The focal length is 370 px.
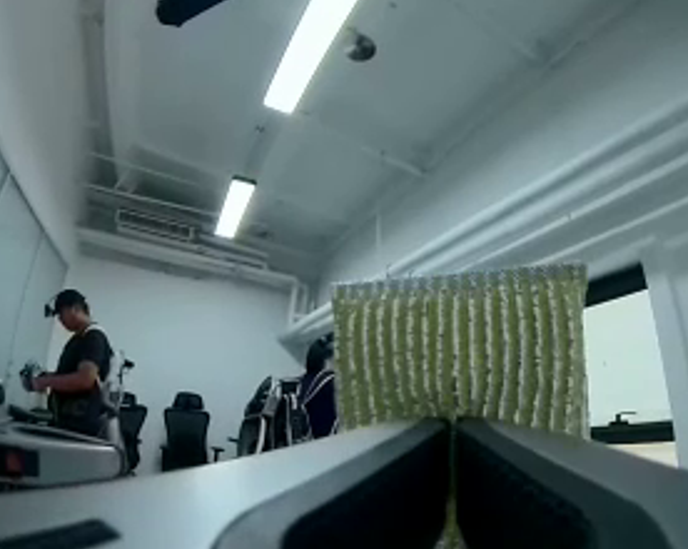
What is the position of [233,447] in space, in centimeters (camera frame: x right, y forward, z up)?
(-138.9, 449.8, -205.2)

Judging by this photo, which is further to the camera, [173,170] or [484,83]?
[173,170]

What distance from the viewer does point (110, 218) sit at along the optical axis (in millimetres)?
4535

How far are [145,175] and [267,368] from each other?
108.02 inches

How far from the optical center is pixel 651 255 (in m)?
1.340

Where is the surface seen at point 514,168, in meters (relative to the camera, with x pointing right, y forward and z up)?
(1.075, 2.174, 0.687)

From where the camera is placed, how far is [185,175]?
164.47 inches

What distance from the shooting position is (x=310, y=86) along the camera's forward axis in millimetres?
2744

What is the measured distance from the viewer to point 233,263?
4.965m

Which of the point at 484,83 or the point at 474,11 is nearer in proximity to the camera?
the point at 474,11

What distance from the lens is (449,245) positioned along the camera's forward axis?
2075mm

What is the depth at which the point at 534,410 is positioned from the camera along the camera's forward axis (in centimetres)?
10.4

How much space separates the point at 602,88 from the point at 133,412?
15.919 ft

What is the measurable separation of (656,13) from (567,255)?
148.8 centimetres

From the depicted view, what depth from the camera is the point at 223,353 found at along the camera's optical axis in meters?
4.894

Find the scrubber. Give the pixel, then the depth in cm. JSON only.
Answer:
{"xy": [457, 355], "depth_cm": 11.5}

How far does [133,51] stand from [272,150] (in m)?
1.455

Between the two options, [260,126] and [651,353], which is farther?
[260,126]
